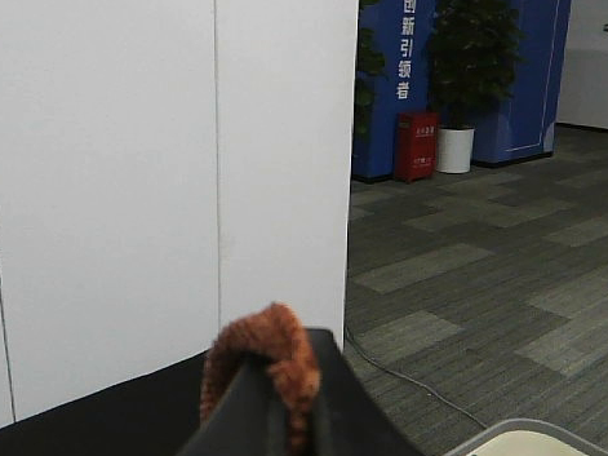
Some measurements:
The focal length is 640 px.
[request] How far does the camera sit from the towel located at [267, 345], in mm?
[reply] Roughly 105 mm.
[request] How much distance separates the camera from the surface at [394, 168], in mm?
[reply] 5213 mm from the camera.
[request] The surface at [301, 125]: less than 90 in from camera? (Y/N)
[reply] Y.
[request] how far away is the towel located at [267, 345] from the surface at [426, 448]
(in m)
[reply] Around 2.08 m, point to point.
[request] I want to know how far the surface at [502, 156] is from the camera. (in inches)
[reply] It's about 225 in away.
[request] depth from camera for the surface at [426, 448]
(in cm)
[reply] Roughly 204 cm.
